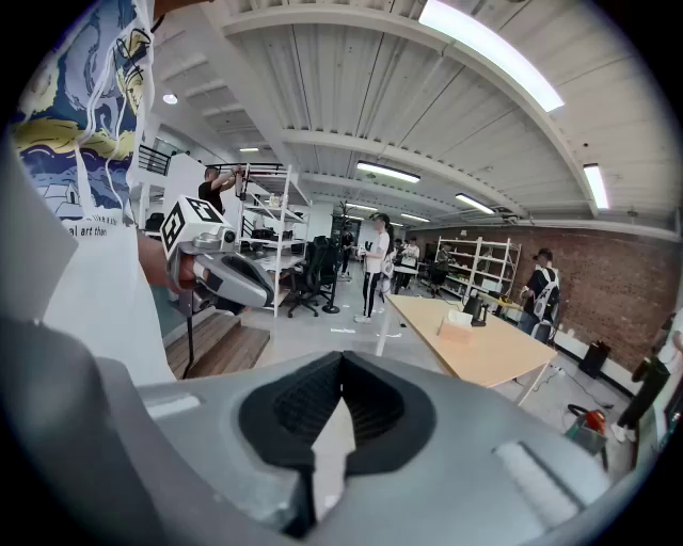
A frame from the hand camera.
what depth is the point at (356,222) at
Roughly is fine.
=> 5.1 meters.
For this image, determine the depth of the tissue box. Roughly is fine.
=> 0.7 meters.
